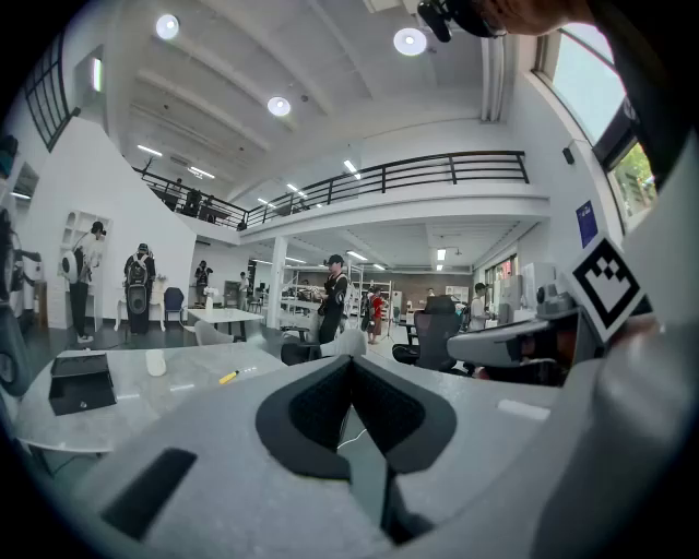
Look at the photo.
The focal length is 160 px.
Can you tell me whether the point at (399, 151) or the point at (291, 187) is closer to the camera?
Answer: The point at (399, 151).
What's the distance from my viewpoint to the point at (469, 344) in m?
Answer: Around 0.13 m.
Please tell me the depth of the point at (390, 139) as seen from the camera. I need it in m.
Answer: Around 3.27 m.
I'd like to know the distance between the point at (295, 226) and the point at (291, 187). I need it in m.
Answer: Around 4.10 m.
depth check: the point at (295, 226) vs the point at (422, 290), which is farther
Answer: The point at (422, 290).
Check whether the distance from the camera to the point at (227, 248) exceeds 3 m. True or false?
Answer: True.
Distance between the point at (390, 139) and the point at (227, 248) please
I need it in m.
Answer: Around 6.53 m.
